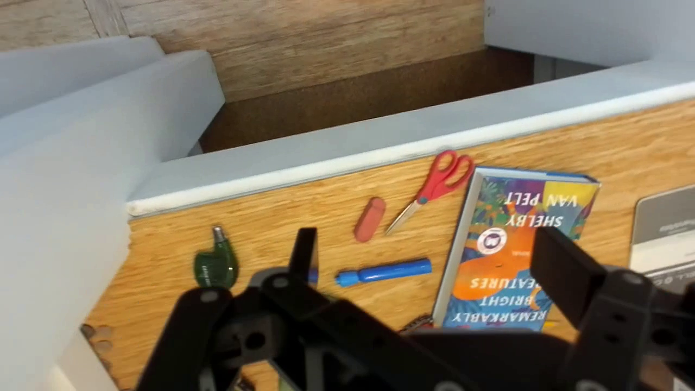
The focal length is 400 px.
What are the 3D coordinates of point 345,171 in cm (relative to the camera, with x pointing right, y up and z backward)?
(-0.6, 3.1, -46.1)

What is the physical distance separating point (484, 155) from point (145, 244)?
0.407m

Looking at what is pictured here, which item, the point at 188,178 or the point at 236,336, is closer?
the point at 236,336

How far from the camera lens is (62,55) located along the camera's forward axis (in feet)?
2.006

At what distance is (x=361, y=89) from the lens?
3.736ft

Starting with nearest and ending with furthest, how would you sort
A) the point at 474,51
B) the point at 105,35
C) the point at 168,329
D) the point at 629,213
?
the point at 168,329, the point at 629,213, the point at 105,35, the point at 474,51

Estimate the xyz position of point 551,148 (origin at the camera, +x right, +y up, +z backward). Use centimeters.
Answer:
(24.3, 6.0, -48.1)

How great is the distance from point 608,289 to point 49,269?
371 millimetres

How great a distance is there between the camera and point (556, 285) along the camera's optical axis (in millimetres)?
141

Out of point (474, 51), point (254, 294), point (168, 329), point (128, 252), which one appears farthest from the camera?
point (474, 51)

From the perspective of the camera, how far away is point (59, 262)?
327 millimetres

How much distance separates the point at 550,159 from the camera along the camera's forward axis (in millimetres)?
486

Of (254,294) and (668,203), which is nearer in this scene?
(254,294)

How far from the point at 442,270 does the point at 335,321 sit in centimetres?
46.7

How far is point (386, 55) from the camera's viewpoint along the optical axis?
1113 millimetres

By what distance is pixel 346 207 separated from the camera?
0.474 m

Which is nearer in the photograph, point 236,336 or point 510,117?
point 236,336

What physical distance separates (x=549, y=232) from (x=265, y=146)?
17.59 inches

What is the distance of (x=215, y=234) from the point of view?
0.455 m

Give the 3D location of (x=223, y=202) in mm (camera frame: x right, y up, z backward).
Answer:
(-143, -5, -449)

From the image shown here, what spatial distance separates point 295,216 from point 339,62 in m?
0.749

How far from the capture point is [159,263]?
0.470 metres

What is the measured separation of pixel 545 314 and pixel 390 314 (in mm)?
212
